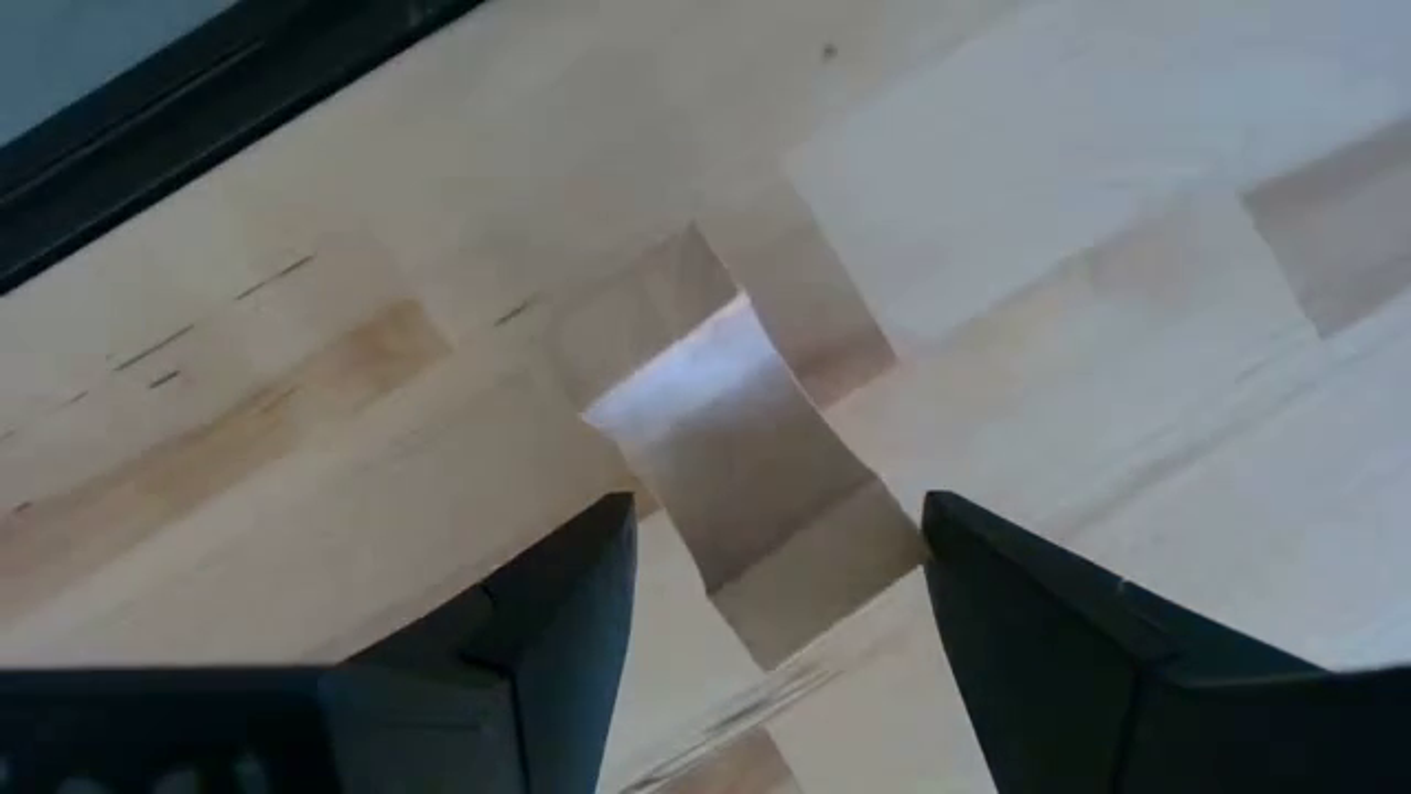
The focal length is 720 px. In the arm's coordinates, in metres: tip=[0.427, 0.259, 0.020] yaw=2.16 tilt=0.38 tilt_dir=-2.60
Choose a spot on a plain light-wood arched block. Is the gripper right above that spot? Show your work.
Plain light-wood arched block: pixel (750, 477)
Going straight down, the gripper lands at: (787, 520)
Error right in the picture ~ -0.005 m
Error up in the picture ~ 0.007 m
Picture right, in the arm's axes = (cos(yaw), sin(yaw)) = (cos(2.16), sin(2.16)) = (-0.556, 0.831)
Picture up, in the arm's axes = (-sin(yaw), cos(yaw)) = (-0.831, -0.556)
Move = error right * picture right + error up * picture up = -0.005 * (-0.556, 0.831) + 0.007 * (-0.831, -0.556) = (-0.003, -0.008) m
New position = tip + move = (0.427, 0.259) + (-0.003, -0.008) = (0.424, 0.251) m
Distance to move = sqrt((-0.003)**2 + (-0.008)**2) = 0.009 m
Lined up (within 0.02 m)? 0.009 < 0.02, so yes
